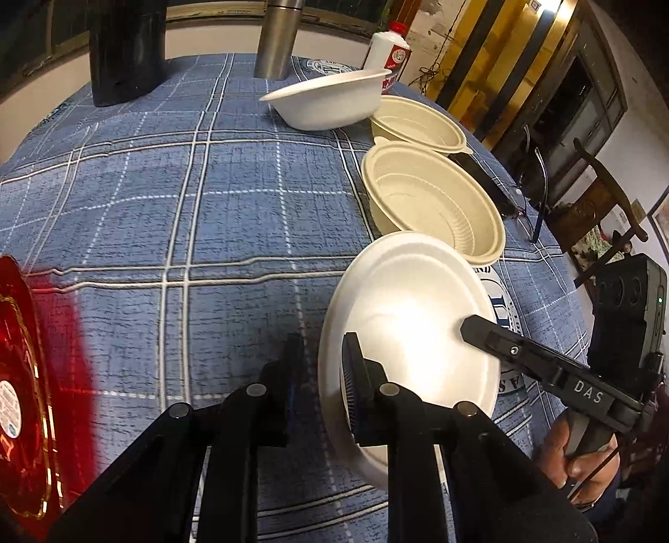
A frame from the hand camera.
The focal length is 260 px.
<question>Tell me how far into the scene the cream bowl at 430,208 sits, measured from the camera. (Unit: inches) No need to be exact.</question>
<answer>10 in</answer>
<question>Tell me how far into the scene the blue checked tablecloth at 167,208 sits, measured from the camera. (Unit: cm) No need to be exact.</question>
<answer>17 cm</answer>
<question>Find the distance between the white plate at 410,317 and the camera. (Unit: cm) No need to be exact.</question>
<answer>15 cm</answer>
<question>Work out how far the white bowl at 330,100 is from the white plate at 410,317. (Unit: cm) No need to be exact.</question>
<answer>20 cm</answer>
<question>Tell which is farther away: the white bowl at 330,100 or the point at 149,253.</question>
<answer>the white bowl at 330,100</answer>
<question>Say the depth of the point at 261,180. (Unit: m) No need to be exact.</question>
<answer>0.21 m</answer>
